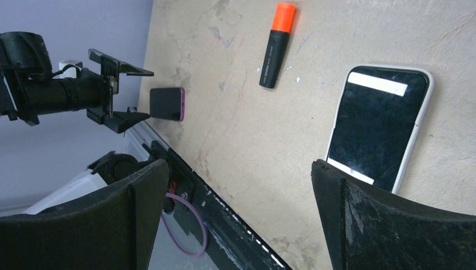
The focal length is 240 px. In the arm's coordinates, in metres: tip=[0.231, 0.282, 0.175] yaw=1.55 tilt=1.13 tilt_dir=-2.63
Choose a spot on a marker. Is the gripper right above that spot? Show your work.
Marker: at (278, 39)
Where the gripper would land: (348, 153)
Offset right in the image: about -0.085 m
Offset up in the image: about 0.140 m
Image right, in the arm's axes = (cos(yaw), sin(yaw)) = (cos(1.55), sin(1.55)) = (0.021, 1.000)
Image up, in the arm's axes = (-sin(yaw), cos(yaw)) = (-1.000, 0.021)
Move = offset right * image right + offset up * image up = -0.085 * (0.021, 1.000) + 0.140 * (-1.000, 0.021) = (-0.142, -0.082) m
Goal = tip + move = (0.231, 0.282) + (-0.142, -0.082) = (0.089, 0.200) m
Length of the move = sqrt((-0.142)^2 + (-0.082)^2) = 0.164 m
Lined up (within 0.02 m)? 0.164 >= 0.02, so no
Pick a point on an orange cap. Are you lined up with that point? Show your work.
Orange cap: at (283, 25)
Where the gripper would land: (348, 153)
Offset right in the image: about -0.078 m
Offset up in the image: about 0.156 m
Image right, in the arm's axes = (cos(yaw), sin(yaw)) = (cos(1.55), sin(1.55)) = (0.021, 1.000)
Image up, in the arm's axes = (-sin(yaw), cos(yaw)) = (-1.000, 0.021)
Move = offset right * image right + offset up * image up = -0.078 * (0.021, 1.000) + 0.156 * (-1.000, 0.021) = (-0.158, -0.075) m
Goal = tip + move = (0.231, 0.282) + (-0.158, -0.075) = (0.073, 0.207) m
Length of the move = sqrt((-0.158)^2 + (-0.075)^2) = 0.175 m
Lined up (within 0.02 m)? 0.175 >= 0.02, so no
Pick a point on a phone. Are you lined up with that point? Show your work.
Phone: at (387, 91)
Where the gripper would land: (348, 153)
Offset right in the image: about 0.038 m
Offset up in the image: about 0.058 m
Image right, in the arm's axes = (cos(yaw), sin(yaw)) = (cos(1.55), sin(1.55)) = (0.021, 1.000)
Image up, in the arm's axes = (-sin(yaw), cos(yaw)) = (-1.000, 0.021)
Move = offset right * image right + offset up * image up = 0.038 * (0.021, 1.000) + 0.058 * (-1.000, 0.021) = (-0.057, 0.039) m
Goal = tip + move = (0.231, 0.282) + (-0.057, 0.039) = (0.174, 0.321) m
Length of the move = sqrt((-0.057)^2 + 0.039^2) = 0.069 m
Lined up (within 0.02 m)? 0.069 >= 0.02, so no
